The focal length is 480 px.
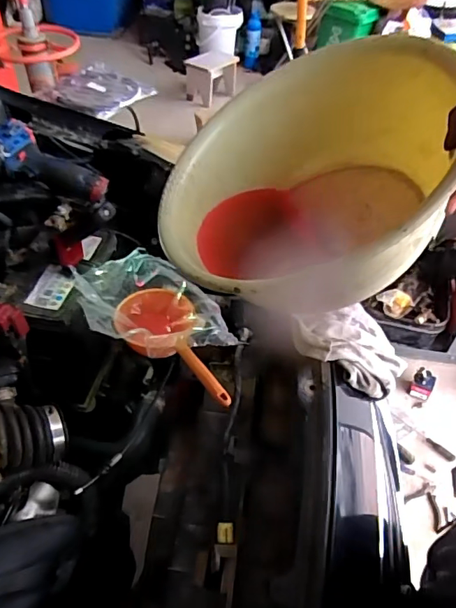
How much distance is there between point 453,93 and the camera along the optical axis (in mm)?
575

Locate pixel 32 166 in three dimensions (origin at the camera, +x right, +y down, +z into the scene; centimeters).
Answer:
(-32.9, -21.5, 85.5)

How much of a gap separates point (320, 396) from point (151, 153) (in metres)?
0.555

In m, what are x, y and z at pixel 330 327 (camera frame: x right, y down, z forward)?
(0.145, 0.043, 0.698)

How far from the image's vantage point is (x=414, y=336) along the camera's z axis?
1.763 meters

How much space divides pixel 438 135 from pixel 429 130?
0.016m

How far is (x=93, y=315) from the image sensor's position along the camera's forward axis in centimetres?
64.0

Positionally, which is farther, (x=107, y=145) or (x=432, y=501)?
(x=432, y=501)

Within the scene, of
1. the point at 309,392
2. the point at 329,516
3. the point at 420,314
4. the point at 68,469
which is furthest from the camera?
the point at 420,314

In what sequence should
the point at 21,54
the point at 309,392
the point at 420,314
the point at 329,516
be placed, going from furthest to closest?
the point at 21,54 → the point at 420,314 → the point at 309,392 → the point at 329,516

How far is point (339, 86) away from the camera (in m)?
0.676

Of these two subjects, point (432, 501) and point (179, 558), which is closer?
point (179, 558)

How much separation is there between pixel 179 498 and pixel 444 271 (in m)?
1.471

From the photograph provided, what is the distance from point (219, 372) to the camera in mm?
709

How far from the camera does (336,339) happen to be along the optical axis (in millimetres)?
672

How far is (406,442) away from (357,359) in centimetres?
99.3

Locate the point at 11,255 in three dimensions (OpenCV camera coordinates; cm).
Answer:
(-34.4, -6.4, 77.9)

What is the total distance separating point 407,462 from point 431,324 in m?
0.516

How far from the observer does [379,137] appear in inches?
27.80

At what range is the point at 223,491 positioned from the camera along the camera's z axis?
0.589 metres

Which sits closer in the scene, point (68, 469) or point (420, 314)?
point (68, 469)

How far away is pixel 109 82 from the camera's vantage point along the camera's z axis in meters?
2.144

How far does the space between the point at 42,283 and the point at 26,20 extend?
5.950 ft
